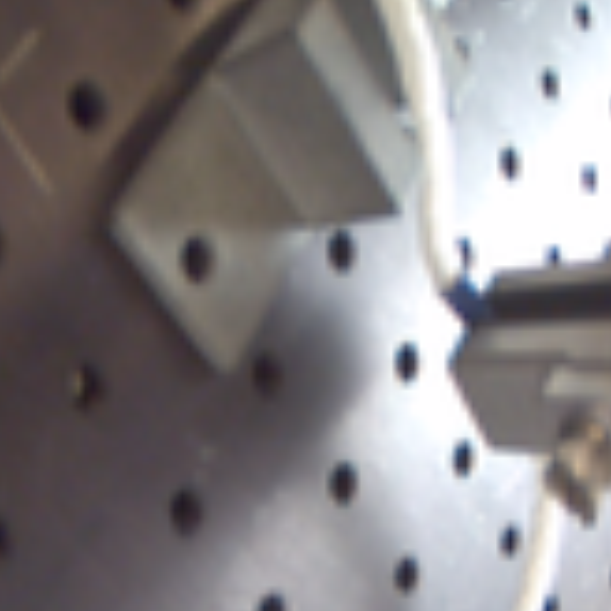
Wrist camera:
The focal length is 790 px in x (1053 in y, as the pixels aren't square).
Estimate the distance from the camera to point <324, 316>. No need to be exact. Reply in plain English. -> From the viewpoint of this photo, point <324, 316> is 6 in away.
Quick one: depth of the metal fixture near <264, 152>? No need to be exact. Reply in plain English. -> Along the camera's viewing axis, the metal fixture near <264, 152> is 5 in out.
Is the gap between the camera and point <182, 346> smaller than 3 in? -> no
Tell me which of point <525, 108> and point <100, 465> is more distant from the lens. Reply in plain English. -> Between point <525, 108> and point <100, 465>, the greater distance from the camera belongs to point <525, 108>.
Straight-line distance, the metal fixture near <264, 152> to point <100, 465>? No need to be exact. Reply in plain English. -> Straight-line distance, the metal fixture near <264, 152> to point <100, 465>: 2 in.
